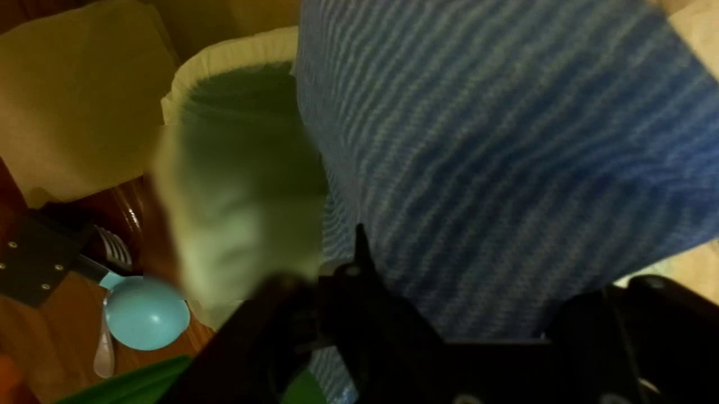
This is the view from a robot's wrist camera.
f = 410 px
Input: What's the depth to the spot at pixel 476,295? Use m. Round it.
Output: 0.11 metres
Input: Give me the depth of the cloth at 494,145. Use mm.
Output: 107 millimetres
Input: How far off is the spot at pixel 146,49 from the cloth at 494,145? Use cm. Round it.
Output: 31 centimetres
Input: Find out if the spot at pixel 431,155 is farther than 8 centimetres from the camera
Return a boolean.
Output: True
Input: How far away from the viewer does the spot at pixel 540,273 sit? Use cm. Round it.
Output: 11 centimetres
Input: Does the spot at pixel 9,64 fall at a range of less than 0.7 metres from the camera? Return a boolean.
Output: True
